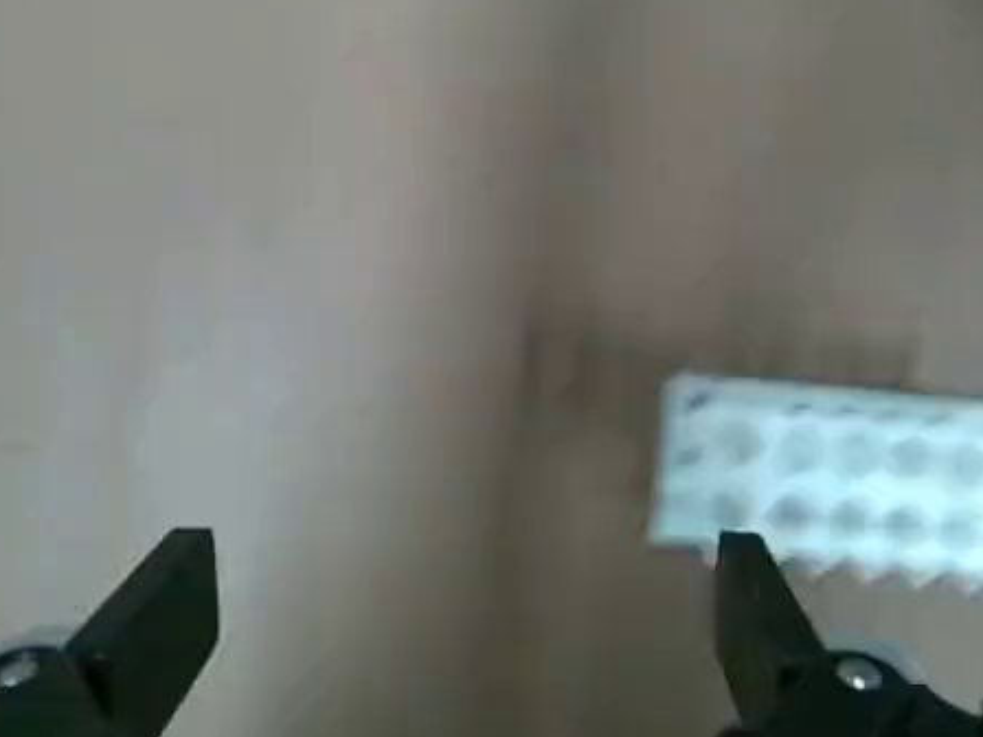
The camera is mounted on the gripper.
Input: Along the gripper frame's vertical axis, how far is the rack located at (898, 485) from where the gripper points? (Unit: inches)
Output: 4.0 in down.
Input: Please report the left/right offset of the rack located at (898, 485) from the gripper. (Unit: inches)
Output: 8.1 in right.
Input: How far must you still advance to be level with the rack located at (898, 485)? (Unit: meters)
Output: 0.285 m.
